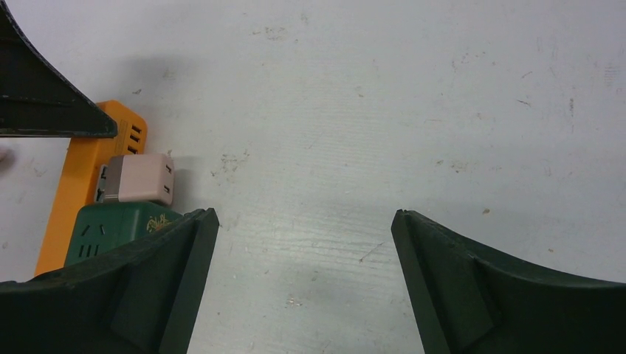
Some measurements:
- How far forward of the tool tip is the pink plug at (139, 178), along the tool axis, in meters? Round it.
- 0.08 meters
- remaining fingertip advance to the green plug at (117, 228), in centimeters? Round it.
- 3 centimeters
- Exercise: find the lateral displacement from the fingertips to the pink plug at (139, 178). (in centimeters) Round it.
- 13 centimeters left
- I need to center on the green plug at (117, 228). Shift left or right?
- left
